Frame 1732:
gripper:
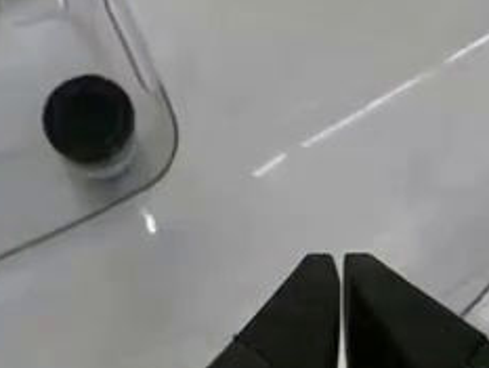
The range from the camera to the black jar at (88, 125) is 33.5 centimetres.
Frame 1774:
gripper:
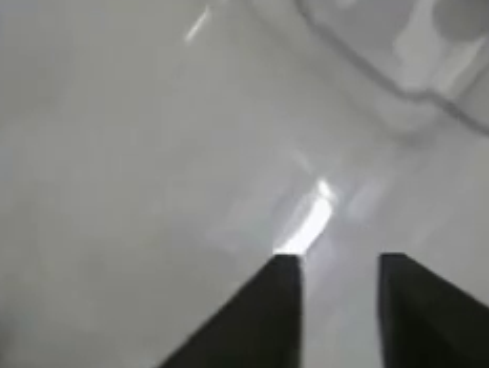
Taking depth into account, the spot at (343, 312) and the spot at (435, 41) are 16.9 centimetres apart.
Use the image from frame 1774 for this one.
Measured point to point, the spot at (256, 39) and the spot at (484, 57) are 13.8 centimetres apart.
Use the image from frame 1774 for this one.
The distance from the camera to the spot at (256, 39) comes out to 38.9 centimetres.
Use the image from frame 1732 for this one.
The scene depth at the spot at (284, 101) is 46.5 centimetres.
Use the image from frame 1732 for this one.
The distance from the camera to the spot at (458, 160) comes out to 47.3 centimetres.
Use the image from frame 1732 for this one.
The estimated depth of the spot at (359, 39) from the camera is 48.1 centimetres.
